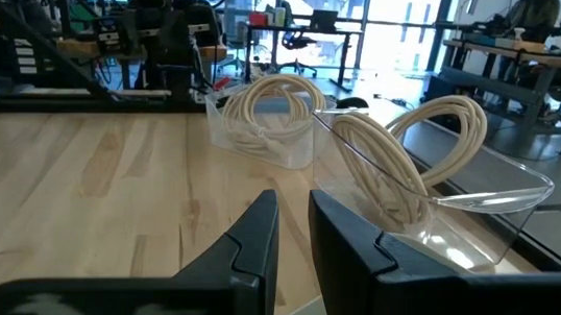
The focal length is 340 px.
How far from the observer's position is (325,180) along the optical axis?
0.499 meters

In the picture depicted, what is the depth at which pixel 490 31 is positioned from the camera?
11.225 ft

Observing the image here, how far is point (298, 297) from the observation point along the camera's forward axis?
29.4 cm

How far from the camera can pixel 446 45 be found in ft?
11.699

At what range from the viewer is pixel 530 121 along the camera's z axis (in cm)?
287.4

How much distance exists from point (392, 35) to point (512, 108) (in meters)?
1.877

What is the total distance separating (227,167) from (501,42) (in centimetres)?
344.0

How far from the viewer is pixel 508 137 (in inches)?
123.90

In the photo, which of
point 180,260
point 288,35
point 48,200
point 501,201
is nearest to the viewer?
point 501,201

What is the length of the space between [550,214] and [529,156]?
96.1 cm

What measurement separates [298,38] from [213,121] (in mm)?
3788

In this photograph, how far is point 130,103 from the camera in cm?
68.6

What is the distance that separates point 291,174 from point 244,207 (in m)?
0.114

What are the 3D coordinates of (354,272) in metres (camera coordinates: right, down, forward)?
(0.016, 0.025, 0.074)

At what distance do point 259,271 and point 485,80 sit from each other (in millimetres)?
3642

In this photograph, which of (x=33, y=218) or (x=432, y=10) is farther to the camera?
(x=432, y=10)

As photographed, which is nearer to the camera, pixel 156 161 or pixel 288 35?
pixel 156 161

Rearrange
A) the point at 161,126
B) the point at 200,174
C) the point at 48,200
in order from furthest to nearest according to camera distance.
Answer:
the point at 161,126 > the point at 200,174 > the point at 48,200

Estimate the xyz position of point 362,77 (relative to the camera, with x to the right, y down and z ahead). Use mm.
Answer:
(1102, -1079, 4608)

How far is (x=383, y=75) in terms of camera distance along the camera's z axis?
4583 millimetres

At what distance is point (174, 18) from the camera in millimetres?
512

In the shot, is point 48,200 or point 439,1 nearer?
point 48,200

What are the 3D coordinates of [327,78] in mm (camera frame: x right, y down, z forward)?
(622, -1041, 4493)
